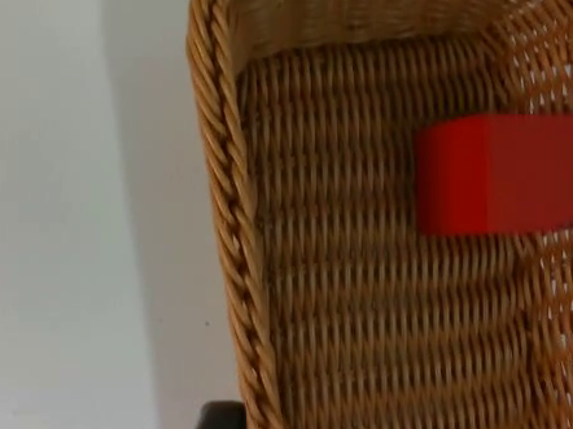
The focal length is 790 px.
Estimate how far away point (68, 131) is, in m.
0.34
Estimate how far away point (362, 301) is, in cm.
36.0
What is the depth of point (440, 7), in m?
0.36
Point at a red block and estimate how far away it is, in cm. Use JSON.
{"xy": [494, 174], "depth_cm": 32.1}
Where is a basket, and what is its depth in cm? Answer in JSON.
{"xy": [437, 384], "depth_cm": 36.5}
